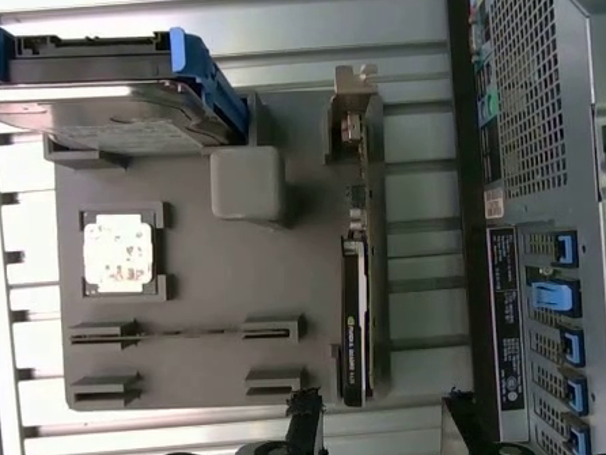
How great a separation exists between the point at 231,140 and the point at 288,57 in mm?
87

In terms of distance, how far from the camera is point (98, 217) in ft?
1.16

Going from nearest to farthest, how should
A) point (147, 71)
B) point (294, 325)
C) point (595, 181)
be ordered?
point (595, 181) < point (147, 71) < point (294, 325)

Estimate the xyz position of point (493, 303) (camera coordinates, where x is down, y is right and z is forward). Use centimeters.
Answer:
(4.9, 12.4, 33.5)

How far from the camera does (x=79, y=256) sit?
362mm

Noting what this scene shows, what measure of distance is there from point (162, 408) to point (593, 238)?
0.943ft

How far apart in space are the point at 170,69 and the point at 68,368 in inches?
9.51

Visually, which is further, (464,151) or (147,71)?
(464,151)

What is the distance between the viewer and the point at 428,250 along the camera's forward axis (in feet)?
1.17

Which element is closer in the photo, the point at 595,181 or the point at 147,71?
the point at 595,181

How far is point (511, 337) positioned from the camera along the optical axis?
0.33 metres

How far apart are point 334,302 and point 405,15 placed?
19.8 cm

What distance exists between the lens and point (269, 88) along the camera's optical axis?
14.46 inches

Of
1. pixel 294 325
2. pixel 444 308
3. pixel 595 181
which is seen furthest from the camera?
pixel 444 308

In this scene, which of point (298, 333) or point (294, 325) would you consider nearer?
point (294, 325)

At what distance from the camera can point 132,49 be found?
0.21 meters

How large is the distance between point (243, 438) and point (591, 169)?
282 mm

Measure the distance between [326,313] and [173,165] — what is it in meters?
0.14

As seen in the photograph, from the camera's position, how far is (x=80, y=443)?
0.37m

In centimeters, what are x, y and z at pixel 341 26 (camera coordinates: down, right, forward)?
(-13.4, 2.6, 36.3)

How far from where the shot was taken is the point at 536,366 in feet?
1.03

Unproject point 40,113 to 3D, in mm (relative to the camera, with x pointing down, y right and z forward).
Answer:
(-48, -111, 239)

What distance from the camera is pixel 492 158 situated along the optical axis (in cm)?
31.4
